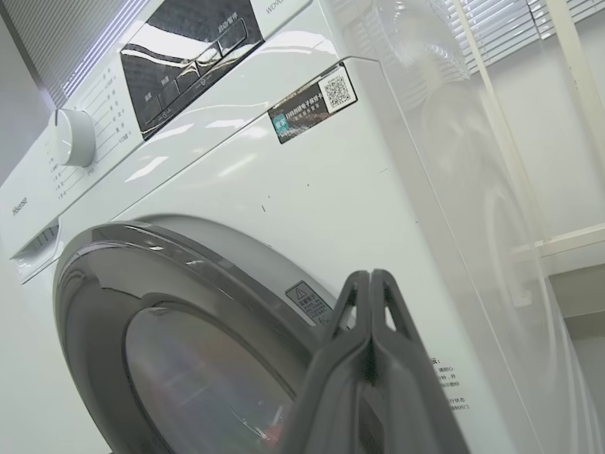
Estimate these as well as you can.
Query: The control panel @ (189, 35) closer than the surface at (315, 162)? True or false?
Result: False.
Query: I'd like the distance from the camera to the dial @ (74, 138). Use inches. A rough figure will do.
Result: Roughly 15 in from the viewpoint.
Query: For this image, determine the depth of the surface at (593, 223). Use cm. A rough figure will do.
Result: 92 cm.
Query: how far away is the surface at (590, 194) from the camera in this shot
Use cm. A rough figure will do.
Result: Maybe 89 cm.
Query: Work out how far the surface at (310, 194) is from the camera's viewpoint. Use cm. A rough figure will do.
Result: 26 cm.
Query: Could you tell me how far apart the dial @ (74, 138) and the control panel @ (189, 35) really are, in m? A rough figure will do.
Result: Best guess: 0.16 m.
